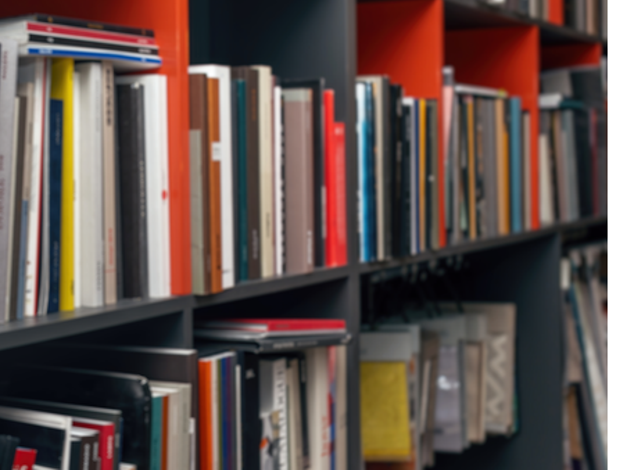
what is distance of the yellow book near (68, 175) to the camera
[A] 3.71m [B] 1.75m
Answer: B
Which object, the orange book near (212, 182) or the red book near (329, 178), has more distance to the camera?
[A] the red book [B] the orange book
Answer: A
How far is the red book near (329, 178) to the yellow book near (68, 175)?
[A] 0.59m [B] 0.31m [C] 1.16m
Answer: A
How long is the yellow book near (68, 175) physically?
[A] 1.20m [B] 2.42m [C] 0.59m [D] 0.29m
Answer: D
